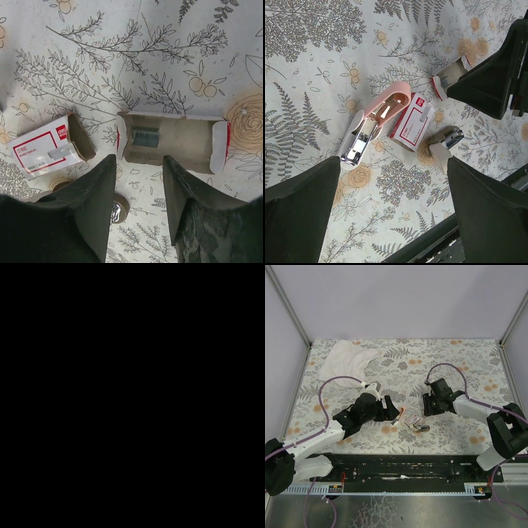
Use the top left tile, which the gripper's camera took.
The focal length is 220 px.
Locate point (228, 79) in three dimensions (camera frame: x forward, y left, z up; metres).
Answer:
(0.135, -0.062, 0.034)

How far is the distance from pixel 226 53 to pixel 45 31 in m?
0.124

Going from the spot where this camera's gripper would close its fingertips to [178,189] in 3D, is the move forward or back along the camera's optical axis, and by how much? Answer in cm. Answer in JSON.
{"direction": "back", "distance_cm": 6.4}

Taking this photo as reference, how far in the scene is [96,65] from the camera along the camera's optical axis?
0.506 feet

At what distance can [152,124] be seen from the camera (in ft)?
0.512

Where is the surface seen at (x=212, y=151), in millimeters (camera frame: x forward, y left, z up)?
(146, -56, -14)

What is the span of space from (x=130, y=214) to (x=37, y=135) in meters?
0.107

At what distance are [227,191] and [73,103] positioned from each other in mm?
139

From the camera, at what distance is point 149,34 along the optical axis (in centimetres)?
13.8

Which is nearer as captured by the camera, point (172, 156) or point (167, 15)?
point (167, 15)

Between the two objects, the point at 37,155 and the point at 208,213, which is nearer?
the point at 208,213

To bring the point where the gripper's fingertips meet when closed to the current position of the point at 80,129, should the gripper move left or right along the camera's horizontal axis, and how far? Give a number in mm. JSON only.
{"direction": "left", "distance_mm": 45}

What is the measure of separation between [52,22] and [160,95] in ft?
0.296

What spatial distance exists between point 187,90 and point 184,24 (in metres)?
0.041

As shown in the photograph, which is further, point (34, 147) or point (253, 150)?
point (34, 147)

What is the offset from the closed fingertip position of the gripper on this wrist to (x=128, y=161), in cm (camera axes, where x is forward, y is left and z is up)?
(1.4, 0.8, -0.2)

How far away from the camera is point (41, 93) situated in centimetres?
17.4

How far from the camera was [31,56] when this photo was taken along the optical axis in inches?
6.48

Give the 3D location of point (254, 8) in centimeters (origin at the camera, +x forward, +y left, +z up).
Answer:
(11.9, -7.0, 7.0)

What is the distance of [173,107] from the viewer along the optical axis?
0.493ft

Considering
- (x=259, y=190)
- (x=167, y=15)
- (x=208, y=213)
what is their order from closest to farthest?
1. (x=208, y=213)
2. (x=167, y=15)
3. (x=259, y=190)

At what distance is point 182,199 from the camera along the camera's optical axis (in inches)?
3.07

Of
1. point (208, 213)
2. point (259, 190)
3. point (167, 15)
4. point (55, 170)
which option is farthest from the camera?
point (55, 170)

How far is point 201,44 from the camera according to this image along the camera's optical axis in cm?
13.2

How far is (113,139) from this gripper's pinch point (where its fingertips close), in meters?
0.033

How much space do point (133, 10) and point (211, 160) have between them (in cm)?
11.1

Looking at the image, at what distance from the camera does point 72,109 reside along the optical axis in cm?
17.2
